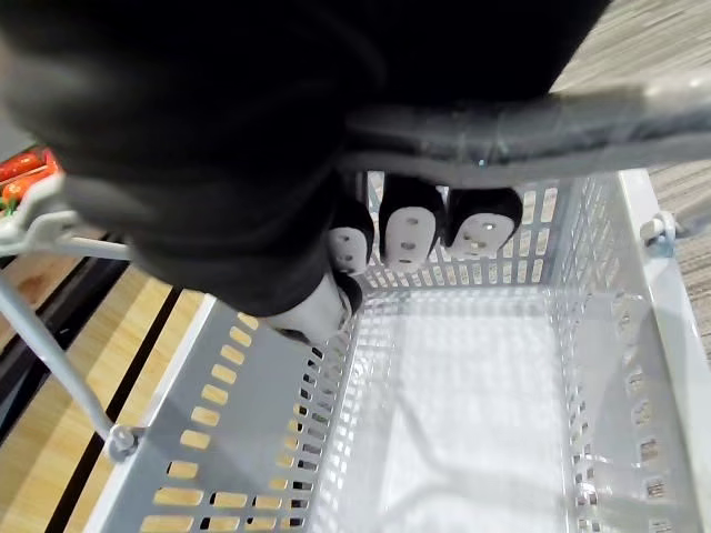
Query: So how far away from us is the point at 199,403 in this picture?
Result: Roughly 20.3 cm
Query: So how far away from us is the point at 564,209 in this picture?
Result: Roughly 24.5 cm
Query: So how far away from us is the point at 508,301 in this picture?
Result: Roughly 33.5 cm
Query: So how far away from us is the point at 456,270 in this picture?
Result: Roughly 34.8 cm
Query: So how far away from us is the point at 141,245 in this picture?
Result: Roughly 6.1 cm
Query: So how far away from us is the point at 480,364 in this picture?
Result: Roughly 31.6 cm
